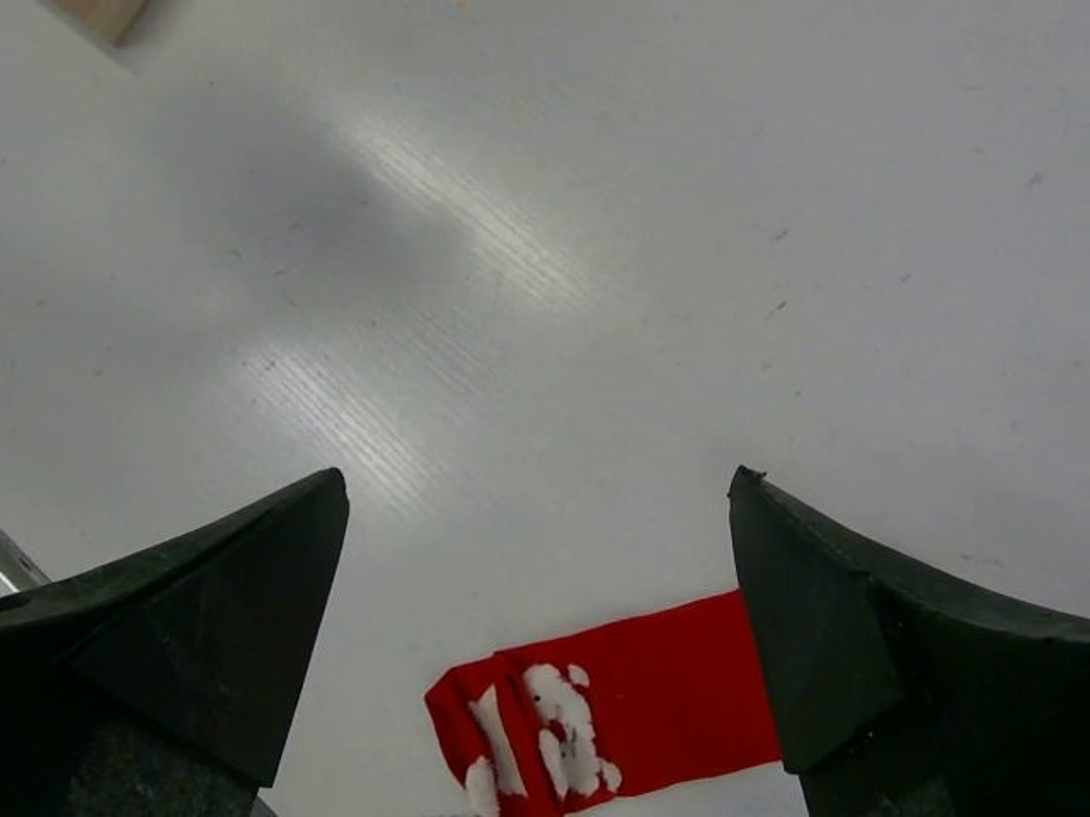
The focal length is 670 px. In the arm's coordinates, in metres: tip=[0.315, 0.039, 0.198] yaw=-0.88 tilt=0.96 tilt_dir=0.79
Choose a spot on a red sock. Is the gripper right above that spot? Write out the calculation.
Red sock: pixel (644, 705)
Going straight down, the gripper lands at: (609, 470)
Gap right in the image ≈ 0.017 m
Gap up in the image ≈ -0.110 m
Image right, in the arm's axes = (cos(yaw), sin(yaw)) = (cos(-0.88), sin(-0.88)) = (0.637, -0.771)
Image up, in the arm's axes = (-sin(yaw), cos(yaw)) = (0.771, 0.637)
Move = gap right × image right + gap up × image up = 0.017 × (0.637, -0.771) + (-0.110) × (0.771, 0.637) = (-0.074, -0.083) m
Target = tip + move = (0.315, 0.039) + (-0.074, -0.083) = (0.241, -0.044) m
Distance to move = √((-0.074)² + (-0.083)²) = 0.111 m
Lined up (within 0.02 m)? 0.111 ≥ 0.02, so no
